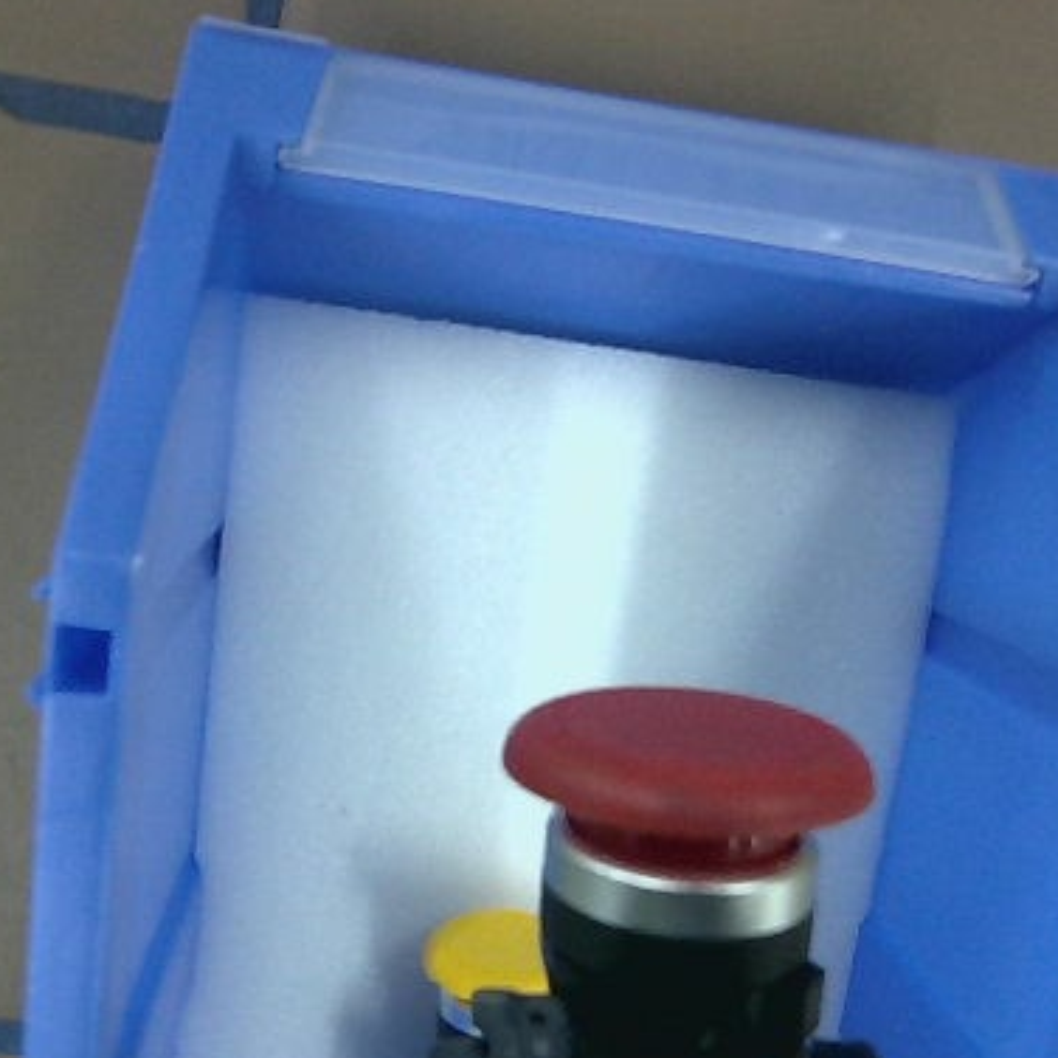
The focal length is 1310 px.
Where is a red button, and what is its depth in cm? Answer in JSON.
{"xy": [671, 778], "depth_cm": 13.9}
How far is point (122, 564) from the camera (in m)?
0.19
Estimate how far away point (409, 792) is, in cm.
32.0
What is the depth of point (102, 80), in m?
0.31
